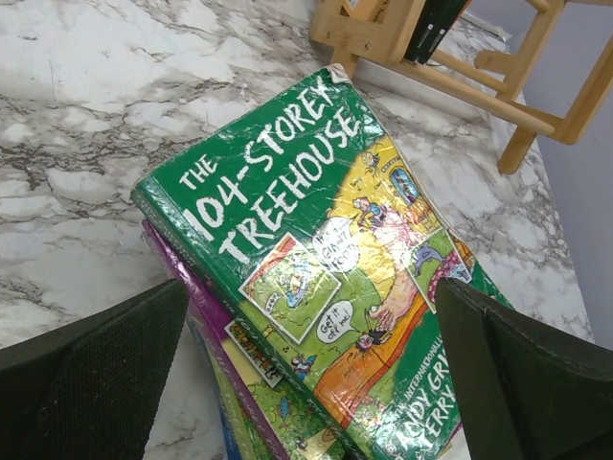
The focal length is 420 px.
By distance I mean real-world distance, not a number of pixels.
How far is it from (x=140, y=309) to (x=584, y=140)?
2.673ft

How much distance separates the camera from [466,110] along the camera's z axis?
0.61 m

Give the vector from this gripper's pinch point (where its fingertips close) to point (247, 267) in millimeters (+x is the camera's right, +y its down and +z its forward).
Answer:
(-28, -3, 41)

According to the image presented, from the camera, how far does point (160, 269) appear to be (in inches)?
11.81

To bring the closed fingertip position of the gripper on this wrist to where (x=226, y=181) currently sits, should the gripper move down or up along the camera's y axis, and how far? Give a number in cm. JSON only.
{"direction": "up", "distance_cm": 4.3}

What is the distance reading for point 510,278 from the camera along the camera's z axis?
55.4 centimetres

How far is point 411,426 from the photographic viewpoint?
0.21m

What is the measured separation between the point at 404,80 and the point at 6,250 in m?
0.47

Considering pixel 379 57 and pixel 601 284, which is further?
pixel 601 284

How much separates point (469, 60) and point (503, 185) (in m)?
0.22

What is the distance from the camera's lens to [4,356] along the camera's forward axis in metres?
0.08

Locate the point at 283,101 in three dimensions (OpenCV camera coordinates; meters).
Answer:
(-0.011, -0.067, 0.218)

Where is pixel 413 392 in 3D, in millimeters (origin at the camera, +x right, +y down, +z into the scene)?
(56, 85, 213)

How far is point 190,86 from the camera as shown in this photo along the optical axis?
355mm

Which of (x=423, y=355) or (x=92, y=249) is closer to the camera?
(x=423, y=355)

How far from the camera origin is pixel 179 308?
0.14m

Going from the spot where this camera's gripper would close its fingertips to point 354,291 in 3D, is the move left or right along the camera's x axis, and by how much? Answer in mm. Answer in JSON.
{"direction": "right", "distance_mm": 23}

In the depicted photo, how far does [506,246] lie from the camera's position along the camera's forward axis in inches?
22.44

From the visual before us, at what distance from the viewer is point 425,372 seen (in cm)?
21.9

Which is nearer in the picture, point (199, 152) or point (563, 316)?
point (199, 152)

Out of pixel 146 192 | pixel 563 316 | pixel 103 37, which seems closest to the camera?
pixel 146 192

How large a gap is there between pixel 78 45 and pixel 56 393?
1.018ft

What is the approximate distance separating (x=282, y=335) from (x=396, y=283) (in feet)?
0.24

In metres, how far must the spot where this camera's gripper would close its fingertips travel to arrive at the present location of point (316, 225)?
0.07

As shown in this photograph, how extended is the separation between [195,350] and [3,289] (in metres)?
0.12

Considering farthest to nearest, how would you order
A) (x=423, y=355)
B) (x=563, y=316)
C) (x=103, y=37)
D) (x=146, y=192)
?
(x=563, y=316) → (x=103, y=37) → (x=423, y=355) → (x=146, y=192)

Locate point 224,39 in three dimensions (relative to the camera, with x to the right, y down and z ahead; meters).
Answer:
(-0.075, -0.176, 0.389)
